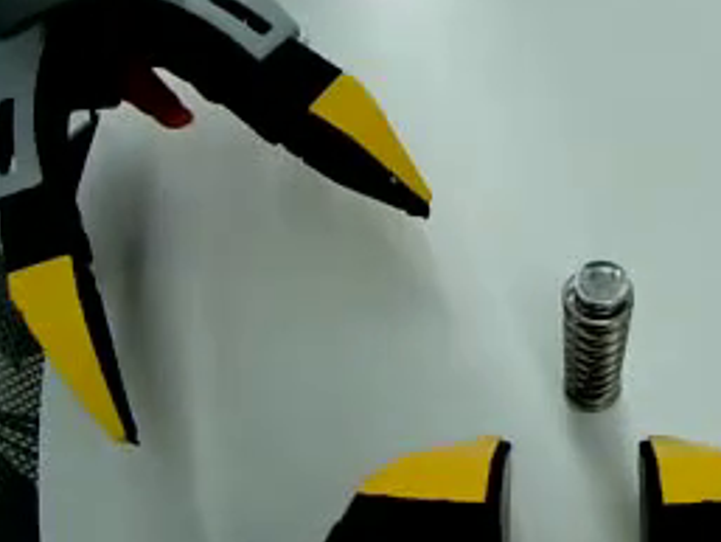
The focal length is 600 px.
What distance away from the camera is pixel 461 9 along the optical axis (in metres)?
0.29

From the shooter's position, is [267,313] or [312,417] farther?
[267,313]

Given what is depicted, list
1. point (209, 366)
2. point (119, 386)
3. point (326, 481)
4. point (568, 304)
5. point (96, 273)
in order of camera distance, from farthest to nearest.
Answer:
point (96, 273) → point (209, 366) → point (326, 481) → point (119, 386) → point (568, 304)

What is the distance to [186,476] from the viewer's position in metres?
0.18

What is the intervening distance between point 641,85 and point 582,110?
3.2cm

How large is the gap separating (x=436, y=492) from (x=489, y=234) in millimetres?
128

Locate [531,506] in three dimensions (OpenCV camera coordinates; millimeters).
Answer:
(41, 65, 147)

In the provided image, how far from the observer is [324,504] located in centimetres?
16.4

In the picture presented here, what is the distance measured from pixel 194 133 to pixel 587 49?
0.20m

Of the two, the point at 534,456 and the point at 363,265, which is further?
the point at 363,265

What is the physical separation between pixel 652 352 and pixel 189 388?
152mm

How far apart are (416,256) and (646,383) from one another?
8.8cm

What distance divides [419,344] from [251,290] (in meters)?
0.07

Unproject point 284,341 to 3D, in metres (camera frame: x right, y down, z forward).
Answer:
(-0.026, 0.024, 0.200)

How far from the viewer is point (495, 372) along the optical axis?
0.566 ft

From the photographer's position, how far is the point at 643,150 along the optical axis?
203 millimetres

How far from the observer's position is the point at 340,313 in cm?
20.0

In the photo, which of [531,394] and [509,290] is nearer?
[531,394]

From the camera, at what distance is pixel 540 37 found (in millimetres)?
260

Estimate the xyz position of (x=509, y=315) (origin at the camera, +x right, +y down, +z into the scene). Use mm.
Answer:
(46, 14, 182)

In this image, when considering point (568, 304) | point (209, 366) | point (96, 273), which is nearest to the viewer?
point (568, 304)

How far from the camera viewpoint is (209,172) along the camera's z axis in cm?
26.1

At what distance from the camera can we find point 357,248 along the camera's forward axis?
0.700 feet
